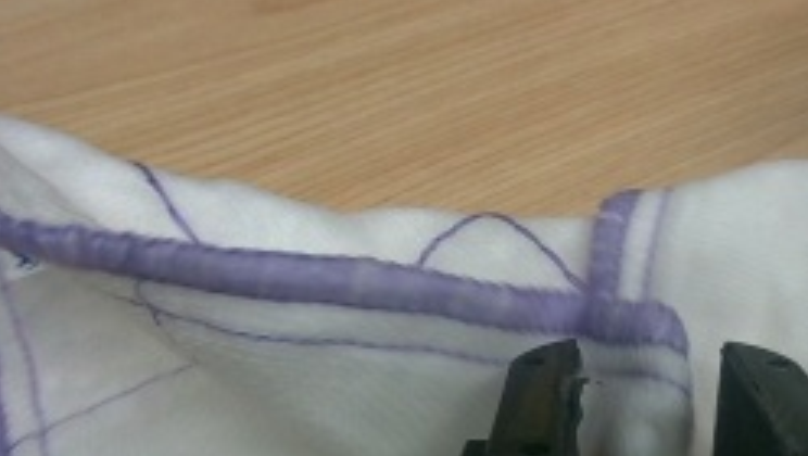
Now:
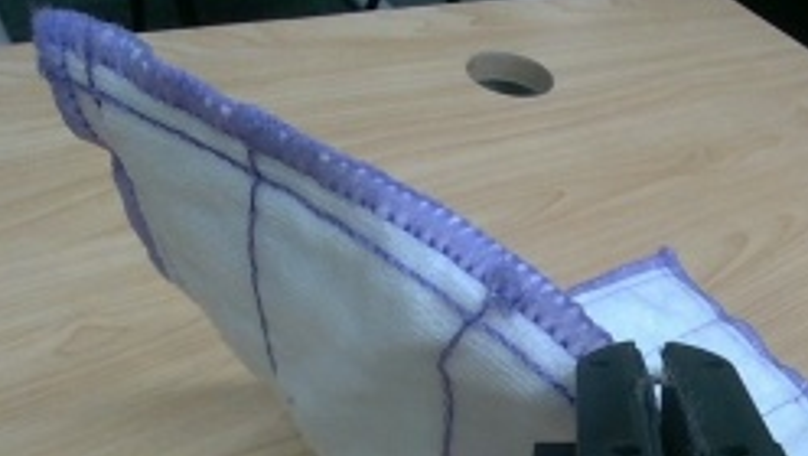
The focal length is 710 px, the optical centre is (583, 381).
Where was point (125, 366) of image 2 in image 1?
out of view
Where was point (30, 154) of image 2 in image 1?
out of view
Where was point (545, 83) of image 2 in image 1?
out of view
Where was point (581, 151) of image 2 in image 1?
out of view
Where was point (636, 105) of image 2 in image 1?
out of view
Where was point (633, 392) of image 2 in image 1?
on the gripper
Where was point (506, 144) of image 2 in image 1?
out of view
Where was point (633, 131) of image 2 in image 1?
out of view
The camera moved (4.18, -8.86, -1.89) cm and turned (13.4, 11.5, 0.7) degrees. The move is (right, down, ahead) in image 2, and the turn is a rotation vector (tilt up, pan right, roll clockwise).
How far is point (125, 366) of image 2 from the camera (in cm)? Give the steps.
In image 1: out of view, so can't triangulate
Estimated depth: about 22.7 cm
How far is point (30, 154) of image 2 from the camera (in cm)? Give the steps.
In image 1: out of view, so can't triangulate
Estimated depth: about 28.0 cm
